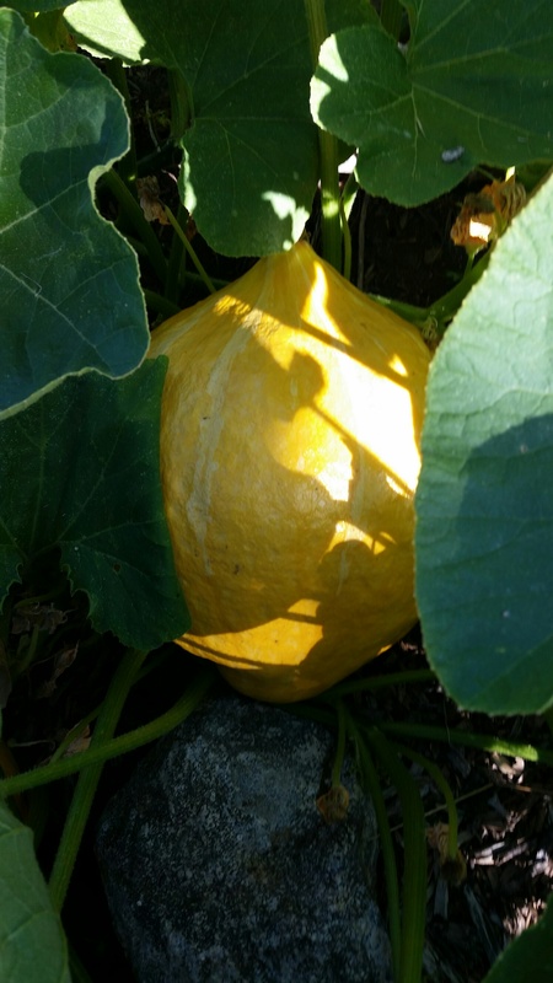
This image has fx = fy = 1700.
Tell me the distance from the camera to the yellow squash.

around 1113 mm

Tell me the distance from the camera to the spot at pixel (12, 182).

around 1035 mm

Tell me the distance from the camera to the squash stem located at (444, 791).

around 1173 mm

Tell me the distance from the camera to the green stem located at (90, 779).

around 1155 mm

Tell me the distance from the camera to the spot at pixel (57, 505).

around 1149 mm

